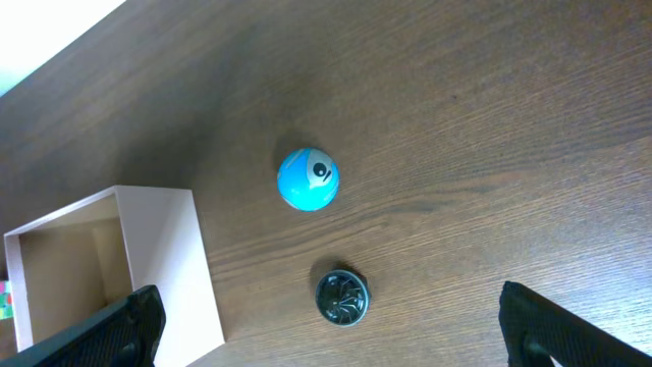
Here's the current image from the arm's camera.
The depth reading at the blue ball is 29.7 cm.
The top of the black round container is 2.5 cm above the table.
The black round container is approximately 5.0 cm in width.
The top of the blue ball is 5.7 cm above the table.
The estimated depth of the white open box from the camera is 42.5 cm.
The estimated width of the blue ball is 5.7 cm.
